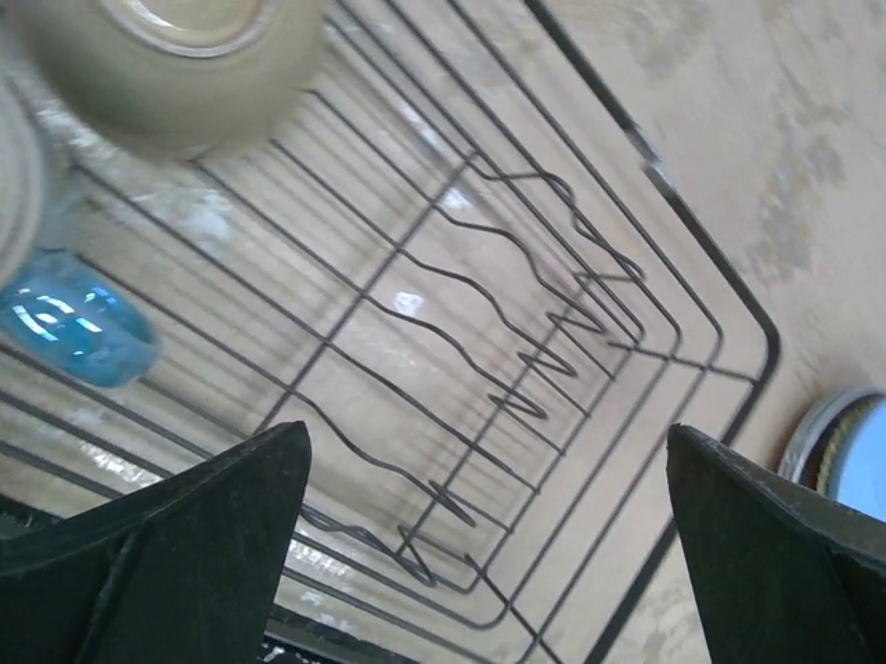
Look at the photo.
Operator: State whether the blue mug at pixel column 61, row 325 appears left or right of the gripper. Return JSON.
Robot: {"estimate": "left"}
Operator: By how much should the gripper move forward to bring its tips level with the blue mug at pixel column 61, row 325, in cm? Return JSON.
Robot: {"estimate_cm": 3.3}
